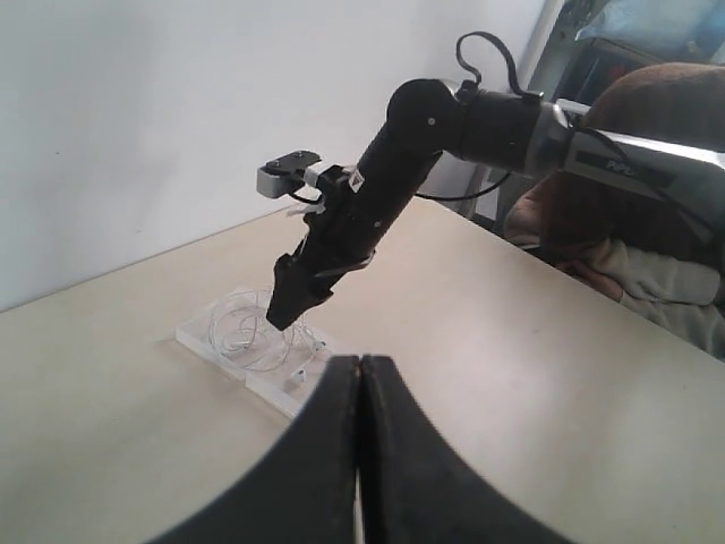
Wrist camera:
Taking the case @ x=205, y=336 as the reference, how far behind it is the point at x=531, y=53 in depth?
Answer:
Depth difference is 28.0 inches.
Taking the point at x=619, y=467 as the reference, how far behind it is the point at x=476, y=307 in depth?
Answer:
Depth difference is 7.2 inches.
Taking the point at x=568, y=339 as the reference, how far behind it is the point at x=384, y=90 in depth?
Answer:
Depth difference is 6.1 inches.
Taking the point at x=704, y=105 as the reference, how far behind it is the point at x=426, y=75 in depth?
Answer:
Depth difference is 10.0 inches.
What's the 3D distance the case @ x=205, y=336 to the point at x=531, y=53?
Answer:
It comes to 42.0 inches.
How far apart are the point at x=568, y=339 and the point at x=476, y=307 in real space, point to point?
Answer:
It's about 5.2 inches.
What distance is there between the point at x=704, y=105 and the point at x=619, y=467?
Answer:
I'd say 19.6 inches.
